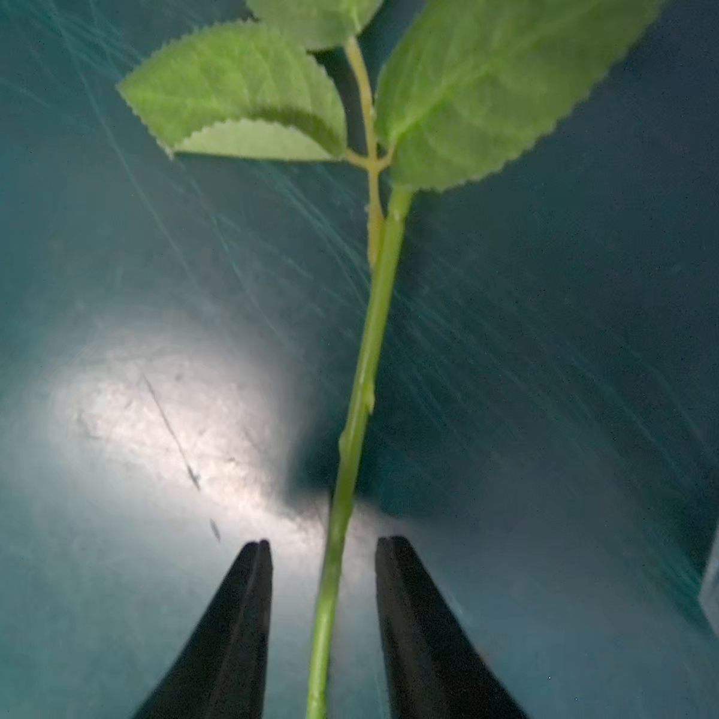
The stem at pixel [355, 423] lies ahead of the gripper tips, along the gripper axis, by 0.8 inches.
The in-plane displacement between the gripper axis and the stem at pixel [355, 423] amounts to 0.4 inches to the right and 1.0 inches up.
